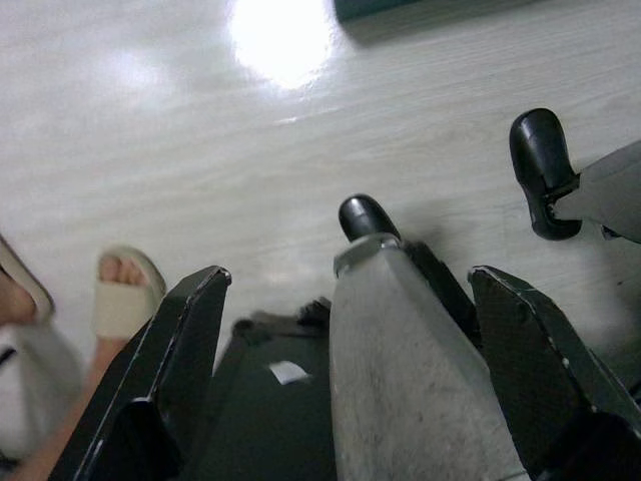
the point at (447, 236) depth from viewpoint (inches): 25.3
depth reading for the point at (301, 153) (inches): 24.8
depth at the point at (620, 443) (inches): 2.5
